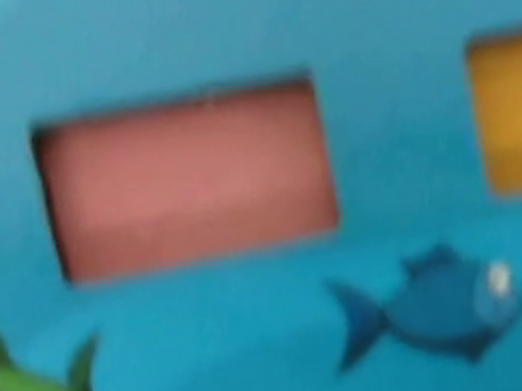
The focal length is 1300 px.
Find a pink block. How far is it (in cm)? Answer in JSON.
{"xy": [172, 185], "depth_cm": 12.1}
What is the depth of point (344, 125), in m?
0.12
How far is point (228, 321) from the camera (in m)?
0.12
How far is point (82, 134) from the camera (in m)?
0.12
